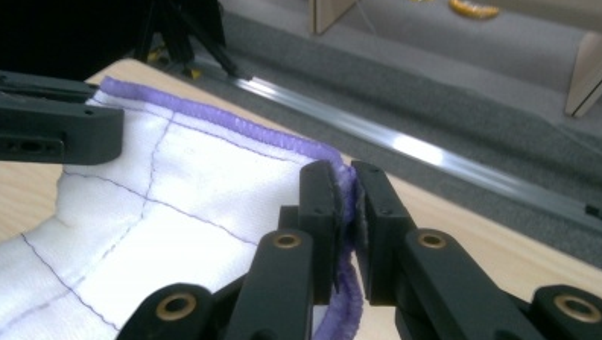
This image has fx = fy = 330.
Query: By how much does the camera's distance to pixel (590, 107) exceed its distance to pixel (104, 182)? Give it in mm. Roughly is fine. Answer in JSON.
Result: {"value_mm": 1155}
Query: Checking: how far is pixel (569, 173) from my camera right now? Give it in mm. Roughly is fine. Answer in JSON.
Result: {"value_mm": 1120}
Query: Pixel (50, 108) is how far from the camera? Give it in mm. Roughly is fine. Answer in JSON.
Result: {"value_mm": 125}
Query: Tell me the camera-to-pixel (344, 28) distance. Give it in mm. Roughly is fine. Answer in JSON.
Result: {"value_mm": 1681}
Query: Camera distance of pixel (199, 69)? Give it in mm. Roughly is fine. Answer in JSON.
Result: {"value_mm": 1516}
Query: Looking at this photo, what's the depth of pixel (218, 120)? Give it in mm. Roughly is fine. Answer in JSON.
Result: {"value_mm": 117}
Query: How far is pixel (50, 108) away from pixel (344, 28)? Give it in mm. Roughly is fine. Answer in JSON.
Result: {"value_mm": 1739}
